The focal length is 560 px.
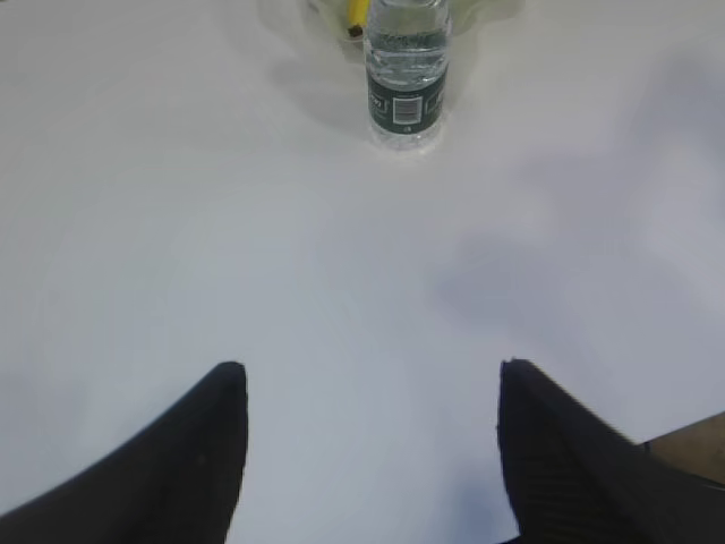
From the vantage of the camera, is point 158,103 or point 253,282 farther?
point 158,103

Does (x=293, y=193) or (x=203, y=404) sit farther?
(x=293, y=193)

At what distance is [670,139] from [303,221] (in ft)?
0.989

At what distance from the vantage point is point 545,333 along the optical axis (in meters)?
0.400

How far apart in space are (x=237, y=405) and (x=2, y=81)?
1.772 feet

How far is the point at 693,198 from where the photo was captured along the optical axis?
0.431 meters

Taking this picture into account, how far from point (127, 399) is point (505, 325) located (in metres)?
0.277

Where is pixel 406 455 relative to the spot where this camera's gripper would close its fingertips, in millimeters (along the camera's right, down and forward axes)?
(26, 104, 255)

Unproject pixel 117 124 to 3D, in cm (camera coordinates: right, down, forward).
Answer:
(-21.5, -11.2, 49.0)

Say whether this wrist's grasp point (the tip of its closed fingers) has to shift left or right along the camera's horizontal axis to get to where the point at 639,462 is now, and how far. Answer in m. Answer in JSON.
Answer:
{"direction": "right", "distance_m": 0.037}

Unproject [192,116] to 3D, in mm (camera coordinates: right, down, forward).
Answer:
(-149, -119, 488)

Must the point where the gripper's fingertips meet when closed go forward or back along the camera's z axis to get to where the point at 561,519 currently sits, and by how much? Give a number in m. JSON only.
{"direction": "back", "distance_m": 0.033}

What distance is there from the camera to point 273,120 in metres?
0.481

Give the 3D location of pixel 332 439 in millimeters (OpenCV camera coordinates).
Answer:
(-21, 127, 382)

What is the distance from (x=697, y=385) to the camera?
1.250 feet

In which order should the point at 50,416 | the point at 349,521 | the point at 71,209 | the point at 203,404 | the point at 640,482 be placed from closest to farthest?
the point at 640,482, the point at 203,404, the point at 349,521, the point at 50,416, the point at 71,209

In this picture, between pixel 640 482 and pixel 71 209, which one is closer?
pixel 640 482

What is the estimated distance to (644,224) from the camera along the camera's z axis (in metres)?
0.426

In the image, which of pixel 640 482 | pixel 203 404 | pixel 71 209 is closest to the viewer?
pixel 640 482

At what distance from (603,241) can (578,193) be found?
0.143ft

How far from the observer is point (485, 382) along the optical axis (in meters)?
0.390

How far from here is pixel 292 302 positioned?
0.420 metres

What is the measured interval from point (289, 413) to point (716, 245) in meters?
0.336

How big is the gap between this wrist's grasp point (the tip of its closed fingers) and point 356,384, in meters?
0.281

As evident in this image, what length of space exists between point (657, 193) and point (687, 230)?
1.40 inches

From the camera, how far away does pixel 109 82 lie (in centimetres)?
50.6

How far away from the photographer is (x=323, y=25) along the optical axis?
51.4 centimetres
